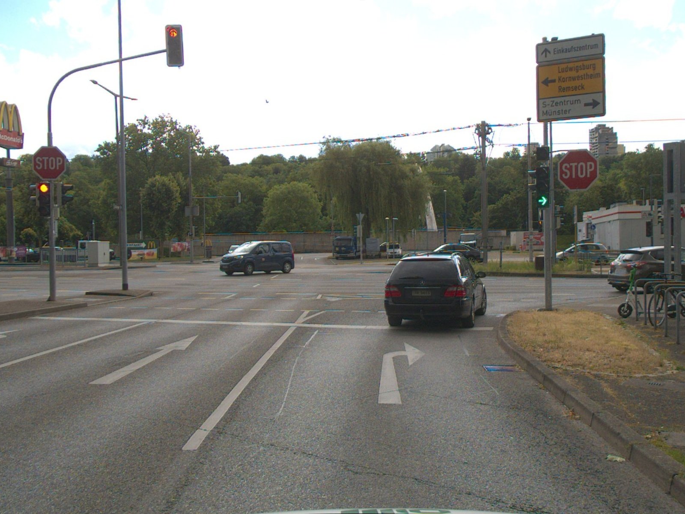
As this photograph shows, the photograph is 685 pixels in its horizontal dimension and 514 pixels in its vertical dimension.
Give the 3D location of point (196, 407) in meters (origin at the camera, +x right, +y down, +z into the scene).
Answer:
(-1.41, 1.39, 6.77)

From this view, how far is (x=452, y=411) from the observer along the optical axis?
6.94 metres

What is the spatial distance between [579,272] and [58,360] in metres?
25.9

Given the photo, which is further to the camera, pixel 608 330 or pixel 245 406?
pixel 608 330

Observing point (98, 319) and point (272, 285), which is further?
point (272, 285)

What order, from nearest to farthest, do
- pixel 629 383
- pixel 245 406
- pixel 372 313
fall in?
pixel 245 406 → pixel 629 383 → pixel 372 313

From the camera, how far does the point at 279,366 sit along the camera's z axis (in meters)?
9.45

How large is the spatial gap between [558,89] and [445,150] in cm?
2796

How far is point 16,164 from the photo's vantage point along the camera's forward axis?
228 ft

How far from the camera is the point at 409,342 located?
12026 mm

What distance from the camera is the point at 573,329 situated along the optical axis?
1255 centimetres

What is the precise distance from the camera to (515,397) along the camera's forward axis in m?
7.58

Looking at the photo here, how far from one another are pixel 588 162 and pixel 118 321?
434 inches

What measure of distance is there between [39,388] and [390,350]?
533 centimetres

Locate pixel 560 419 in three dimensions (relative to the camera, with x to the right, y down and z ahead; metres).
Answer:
(2.07, 1.47, 6.53)

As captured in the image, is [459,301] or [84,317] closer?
[459,301]

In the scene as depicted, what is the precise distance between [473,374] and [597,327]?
4.87m

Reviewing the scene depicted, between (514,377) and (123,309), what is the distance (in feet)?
42.7

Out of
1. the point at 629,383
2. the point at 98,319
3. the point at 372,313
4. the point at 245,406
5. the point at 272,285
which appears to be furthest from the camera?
the point at 272,285

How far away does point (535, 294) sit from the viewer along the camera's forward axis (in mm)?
23003

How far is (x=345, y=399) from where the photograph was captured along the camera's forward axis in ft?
24.0

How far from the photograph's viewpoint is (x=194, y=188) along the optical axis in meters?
78.8

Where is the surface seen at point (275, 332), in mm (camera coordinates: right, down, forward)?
(-1314, 1394, 13534)
